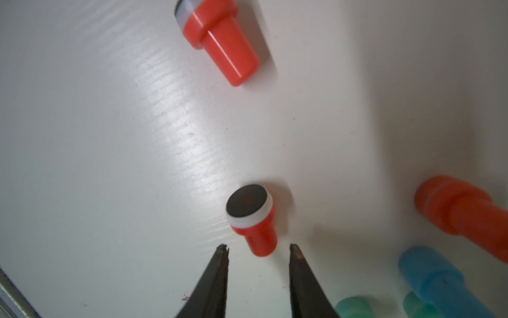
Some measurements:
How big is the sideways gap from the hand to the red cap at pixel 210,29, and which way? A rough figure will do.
left 2 cm
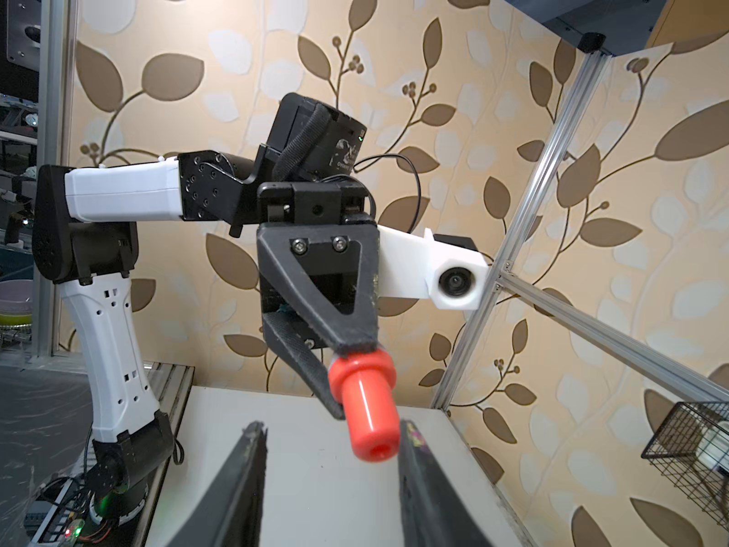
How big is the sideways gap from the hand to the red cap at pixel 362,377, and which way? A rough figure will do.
right 1 cm
